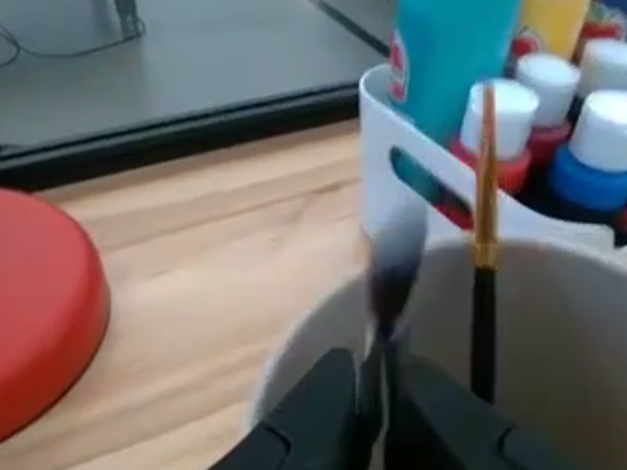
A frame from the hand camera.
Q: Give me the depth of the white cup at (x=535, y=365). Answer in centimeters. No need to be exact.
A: 14 centimeters
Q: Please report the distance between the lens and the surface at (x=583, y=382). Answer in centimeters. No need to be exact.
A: 13 centimeters
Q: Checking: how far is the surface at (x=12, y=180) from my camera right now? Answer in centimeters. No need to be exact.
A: 33 centimeters
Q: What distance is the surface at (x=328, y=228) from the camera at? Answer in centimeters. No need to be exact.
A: 33 centimeters
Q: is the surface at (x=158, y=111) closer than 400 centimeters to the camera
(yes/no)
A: Yes
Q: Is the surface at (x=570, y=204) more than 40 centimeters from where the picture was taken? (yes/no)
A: No
